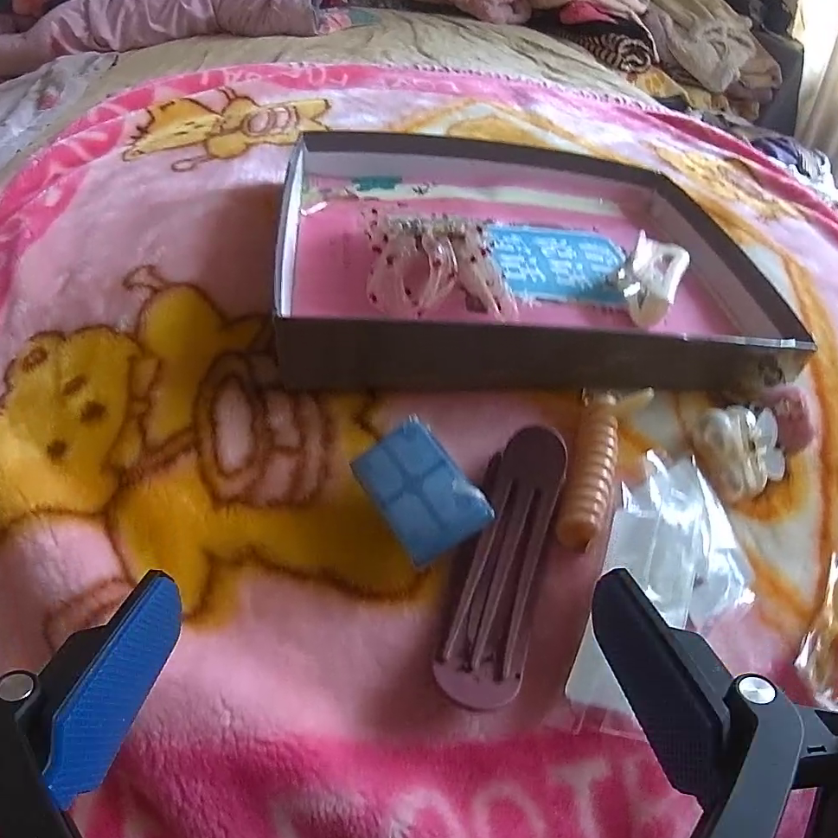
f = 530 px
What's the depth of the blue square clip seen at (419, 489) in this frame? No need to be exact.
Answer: Around 18 cm.
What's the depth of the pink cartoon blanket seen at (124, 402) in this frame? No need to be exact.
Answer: Around 21 cm.
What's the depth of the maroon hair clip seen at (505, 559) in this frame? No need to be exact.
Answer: Around 18 cm.
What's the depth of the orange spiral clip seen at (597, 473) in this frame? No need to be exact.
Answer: Around 19 cm.
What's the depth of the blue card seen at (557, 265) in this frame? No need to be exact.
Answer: Around 30 cm.
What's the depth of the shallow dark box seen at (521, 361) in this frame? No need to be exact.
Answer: Around 22 cm.
